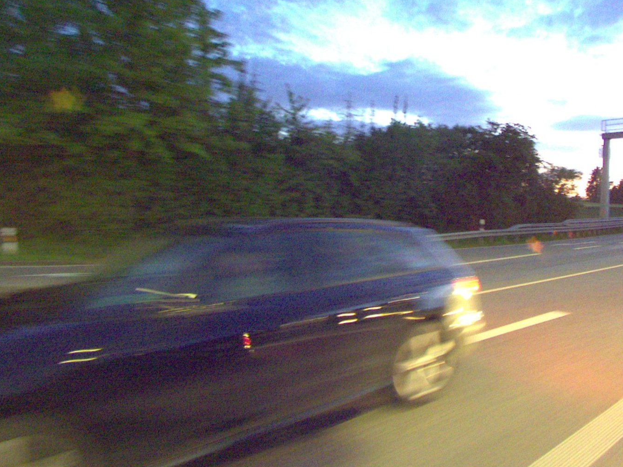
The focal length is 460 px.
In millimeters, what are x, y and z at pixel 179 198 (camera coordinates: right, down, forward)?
(-5549, -1410, 19711)

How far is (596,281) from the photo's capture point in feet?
31.8

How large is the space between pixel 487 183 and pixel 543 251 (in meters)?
13.1

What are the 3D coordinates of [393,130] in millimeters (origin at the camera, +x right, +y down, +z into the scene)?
(4384, -5303, 24273)

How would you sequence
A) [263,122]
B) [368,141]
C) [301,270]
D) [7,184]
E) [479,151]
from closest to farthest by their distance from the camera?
[301,270], [7,184], [368,141], [263,122], [479,151]

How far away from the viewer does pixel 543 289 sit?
8727 mm

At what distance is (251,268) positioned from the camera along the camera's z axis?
3944 millimetres

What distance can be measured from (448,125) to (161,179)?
2412cm

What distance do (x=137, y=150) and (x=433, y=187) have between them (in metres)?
16.2

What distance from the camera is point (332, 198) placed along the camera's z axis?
75.4 feet

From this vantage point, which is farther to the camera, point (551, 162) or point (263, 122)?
point (551, 162)

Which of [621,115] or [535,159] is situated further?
[621,115]

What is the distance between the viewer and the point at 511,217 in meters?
31.2

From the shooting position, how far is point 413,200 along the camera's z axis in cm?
2692

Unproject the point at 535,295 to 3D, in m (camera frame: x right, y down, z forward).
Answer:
(4.00, 1.07, 8.08)

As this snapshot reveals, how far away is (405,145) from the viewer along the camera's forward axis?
1013 inches

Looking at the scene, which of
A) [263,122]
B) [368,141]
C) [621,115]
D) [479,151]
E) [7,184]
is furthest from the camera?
[621,115]

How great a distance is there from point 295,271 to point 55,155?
19.8 metres

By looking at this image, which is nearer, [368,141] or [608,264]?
[608,264]

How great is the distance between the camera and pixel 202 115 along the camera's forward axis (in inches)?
756

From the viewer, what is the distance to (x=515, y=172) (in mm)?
30654

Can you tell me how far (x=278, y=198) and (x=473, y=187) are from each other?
1383 centimetres

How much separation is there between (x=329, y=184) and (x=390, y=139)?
427cm
